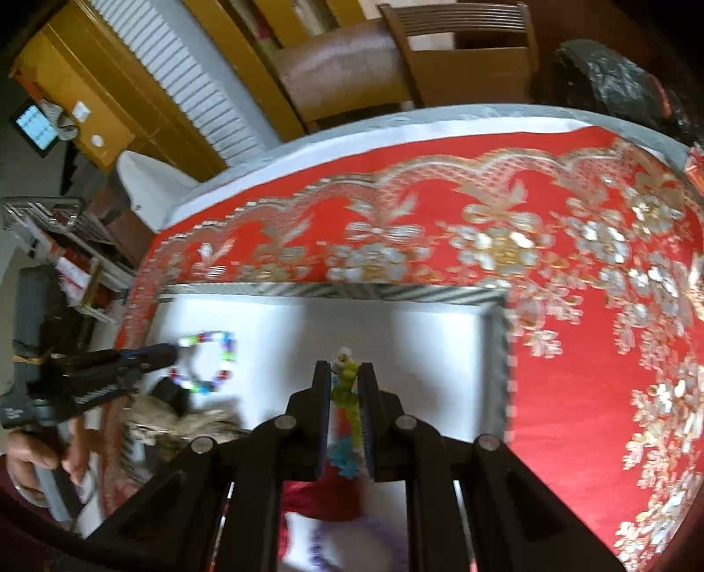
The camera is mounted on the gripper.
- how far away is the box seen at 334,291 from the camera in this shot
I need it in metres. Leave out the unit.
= 0.184
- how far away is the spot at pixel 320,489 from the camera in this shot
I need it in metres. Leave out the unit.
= 0.133
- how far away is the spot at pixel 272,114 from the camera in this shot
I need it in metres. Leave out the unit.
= 0.741
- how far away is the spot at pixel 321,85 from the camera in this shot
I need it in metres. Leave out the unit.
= 0.590
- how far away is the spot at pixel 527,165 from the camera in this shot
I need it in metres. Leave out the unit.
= 0.202
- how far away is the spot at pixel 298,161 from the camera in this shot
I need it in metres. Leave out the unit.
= 0.339
